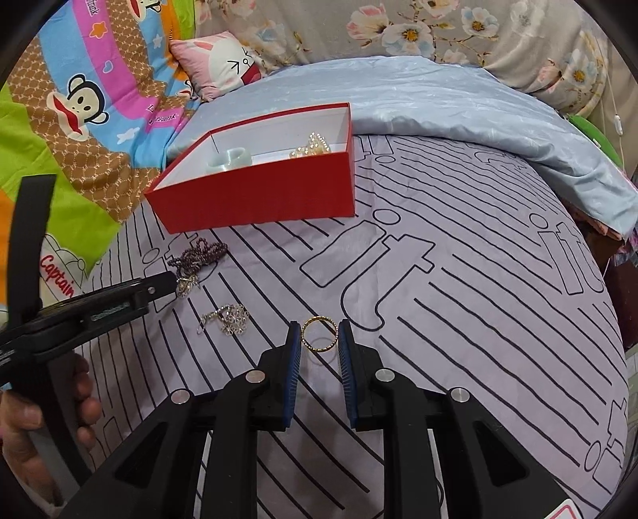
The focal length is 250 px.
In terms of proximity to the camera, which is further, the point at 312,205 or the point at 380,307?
the point at 312,205

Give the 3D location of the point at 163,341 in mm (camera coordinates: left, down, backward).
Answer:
(135, 62, -175)

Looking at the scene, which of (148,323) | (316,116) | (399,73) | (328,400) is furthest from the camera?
(399,73)

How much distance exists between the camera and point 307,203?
21.8 cm

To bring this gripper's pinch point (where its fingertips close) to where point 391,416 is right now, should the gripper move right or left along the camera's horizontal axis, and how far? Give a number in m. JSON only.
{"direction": "right", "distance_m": 0.019}

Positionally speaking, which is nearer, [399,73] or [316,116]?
[316,116]

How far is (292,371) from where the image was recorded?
0.283 feet

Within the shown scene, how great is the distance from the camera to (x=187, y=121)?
1.755ft

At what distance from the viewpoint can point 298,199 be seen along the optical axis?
215 mm

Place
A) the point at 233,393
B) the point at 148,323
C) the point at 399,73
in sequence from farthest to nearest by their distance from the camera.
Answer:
the point at 399,73 → the point at 148,323 → the point at 233,393

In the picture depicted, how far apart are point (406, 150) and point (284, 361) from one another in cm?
31.4

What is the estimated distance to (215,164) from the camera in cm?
34.3

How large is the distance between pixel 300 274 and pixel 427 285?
0.321 feet

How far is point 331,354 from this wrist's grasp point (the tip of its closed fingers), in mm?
31

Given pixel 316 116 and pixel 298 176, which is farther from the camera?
pixel 316 116

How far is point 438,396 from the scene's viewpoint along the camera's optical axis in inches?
2.75

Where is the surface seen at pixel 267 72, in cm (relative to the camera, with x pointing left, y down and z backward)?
(24.9, -92.1, -87.1)

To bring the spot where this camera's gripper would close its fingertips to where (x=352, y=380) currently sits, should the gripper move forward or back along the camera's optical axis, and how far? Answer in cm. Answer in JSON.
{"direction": "back", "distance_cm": 4.9}

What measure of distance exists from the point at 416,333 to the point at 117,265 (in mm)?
353

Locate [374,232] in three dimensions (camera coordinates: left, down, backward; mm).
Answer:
(-47, -31, -209)

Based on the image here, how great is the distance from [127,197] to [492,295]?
62.2cm

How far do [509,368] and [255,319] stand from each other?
0.606 feet

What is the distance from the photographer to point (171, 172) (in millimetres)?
260

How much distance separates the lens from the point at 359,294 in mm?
176

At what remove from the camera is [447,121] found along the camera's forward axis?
11.79 inches

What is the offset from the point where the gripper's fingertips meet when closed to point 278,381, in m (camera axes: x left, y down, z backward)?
(0.015, 0.002, 0.051)

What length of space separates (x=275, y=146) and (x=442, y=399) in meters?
0.381
